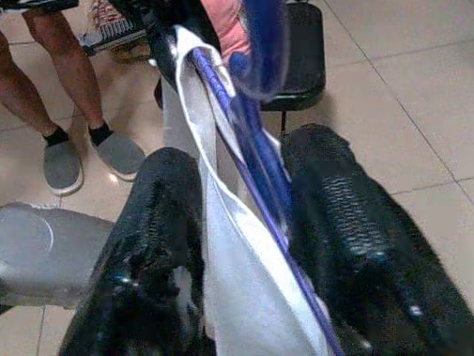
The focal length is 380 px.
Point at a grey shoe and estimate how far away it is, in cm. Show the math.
Position in the image: (63, 172)
Edges: (44, 174), (80, 164)
Apparent size = √((80 − 44)² + (174 − 164)²) = 37 px
True size ≈ 11.2 cm
Depth = focal length × true size / apparent size = 380 × 11.2 / 37 = 115.0 cm
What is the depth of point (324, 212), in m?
0.07
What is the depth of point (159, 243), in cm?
6.3
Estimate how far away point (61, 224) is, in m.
0.35
